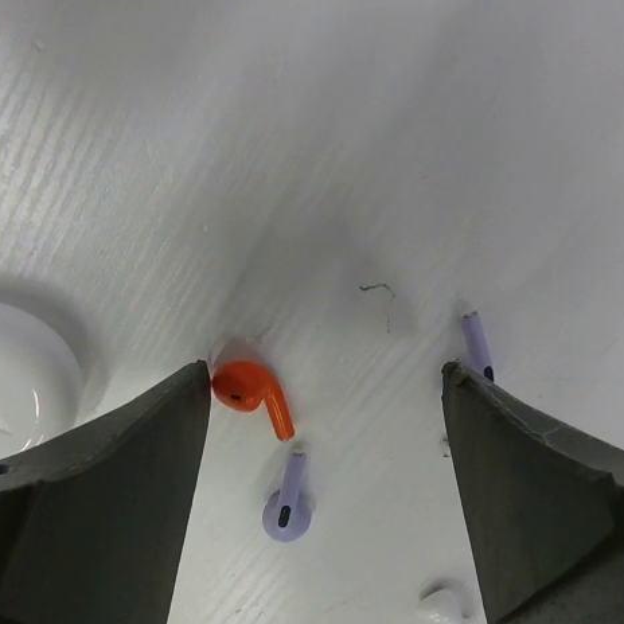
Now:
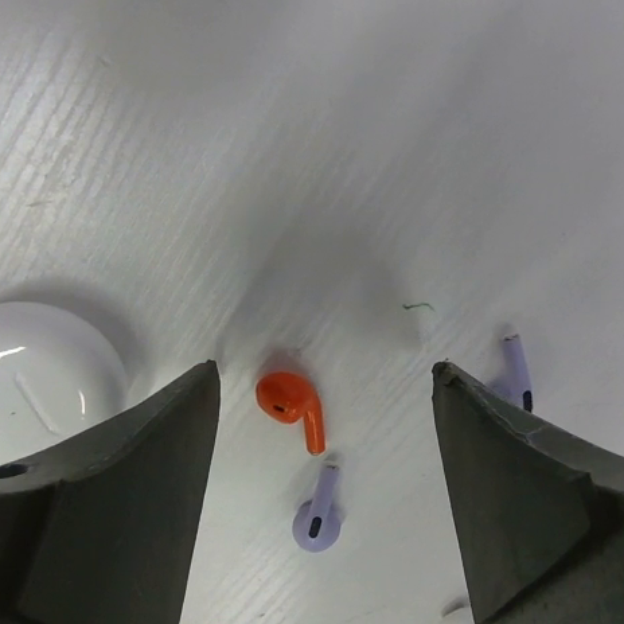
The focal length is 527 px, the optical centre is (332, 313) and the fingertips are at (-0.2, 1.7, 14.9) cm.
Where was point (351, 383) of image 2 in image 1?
[313, 368]
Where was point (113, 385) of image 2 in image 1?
[68, 382]
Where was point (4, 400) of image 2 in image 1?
out of view
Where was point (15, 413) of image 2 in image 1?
out of view
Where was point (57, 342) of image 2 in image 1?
[6, 339]
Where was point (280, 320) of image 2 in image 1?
[237, 308]
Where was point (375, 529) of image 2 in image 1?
[347, 515]
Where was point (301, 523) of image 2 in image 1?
[270, 513]
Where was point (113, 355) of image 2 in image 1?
[66, 351]
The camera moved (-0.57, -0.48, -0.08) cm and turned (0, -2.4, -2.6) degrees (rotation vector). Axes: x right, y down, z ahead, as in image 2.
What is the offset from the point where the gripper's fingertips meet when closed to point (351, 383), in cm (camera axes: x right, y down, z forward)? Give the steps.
Same point in image 1: (313, 368)
Lens distortion: small
Corrected for the turn = (313, 368) rotated by (0, 2.4, 2.6) degrees = (333, 368)
Shift in x = 333 - 351 = -18 px
Pixels from centre = 333 - 332 = 1 px
Depth = (focal length · move right - pixels from centre · move ahead) / shift = (527 · (-0.57) - 1 · (-0.08)) / (-18) = (-300.39 - (-0.08)) / (-18) = -300.31 / (-18) = 16.7 cm
Right of the camera = (x - centre x) · depth / focal length = (351 - 332) · 16.7 / 527 = 0.6 cm
Down from the camera = (y - centre y) · depth / focal length = (383 - 313) · 16.7 / 527 = 2.2 cm
From the fingertips = (right, down, depth) - fingertips = (0.6, 2.2, 16.7) - (-0.2, 1.7, 14.9) = (0.8, 0.5, 1.8) cm
Between the fingers? maybe
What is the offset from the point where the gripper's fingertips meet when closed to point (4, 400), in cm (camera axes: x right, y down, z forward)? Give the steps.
Same point in image 1: out of view, so can't triangulate
Depth ≈ 13.1 cm
Right of the camera = (x - centre x) · depth / focal length = (4 - 332) · 13.1 / 527 = -8.2 cm
Down from the camera = (y - centre y) · depth / focal length = (400 - 313) · 13.1 / 527 = 2.2 cm
From the fingertips = (right, down, depth) - fingertips = (-8.2, 2.2, 13.1) - (-0.2, 1.7, 14.9) = (-8.0, 0.5, -1.8) cm
Between the fingers? no
